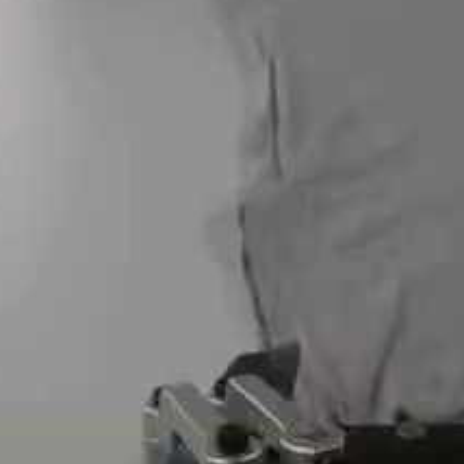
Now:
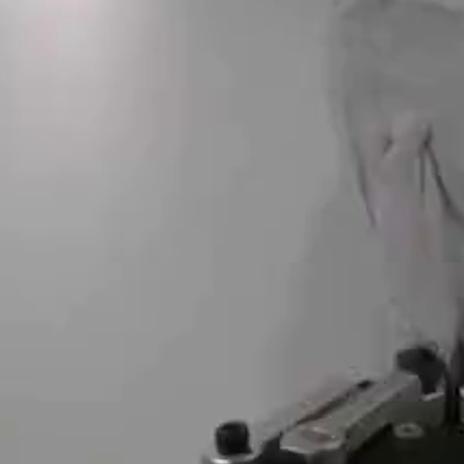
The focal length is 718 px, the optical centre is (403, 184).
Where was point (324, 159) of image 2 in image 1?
[128, 132]
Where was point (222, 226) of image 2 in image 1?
[26, 199]
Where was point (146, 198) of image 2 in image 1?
out of view
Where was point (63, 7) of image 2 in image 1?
out of view
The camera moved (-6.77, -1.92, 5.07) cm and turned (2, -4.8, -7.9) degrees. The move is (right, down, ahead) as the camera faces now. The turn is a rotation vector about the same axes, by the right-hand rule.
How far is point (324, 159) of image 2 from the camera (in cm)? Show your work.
In image 1: (128, 132)
Lens distortion: small
Without the rotation = (128, 132) rotated by (-2, 4.8, 7.9) degrees = (203, 126)
Parallax in x = 203 - 324 = -121 px
Pixels from centre = 203 - 403 = -200 px
Depth = (focal length × move right - pixels from centre × move ahead) / parallax = (718 × (-6.77) - (-200) × 5.07) / (-121) = (-4860.86 - (-1014)) / (-121) = -3846.86 / (-121) = 31.8 cm
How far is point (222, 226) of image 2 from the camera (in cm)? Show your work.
In image 1: (26, 199)
Lens distortion: small
Without the rotation = (26, 199) rotated by (-2, 4.8, 7.9) degrees = (99, 177)
Parallax in x = 99 - 222 = -123 px
Pixels from centre = 99 - 403 = -304 px
Depth = (focal length × move right - pixels from centre × move ahead) / parallax = (718 × (-6.77) - (-304) × 5.07) / (-123) = (-4860.86 - (-1541.28)) / (-123) = -3319.58 / (-123) = 27.0 cm
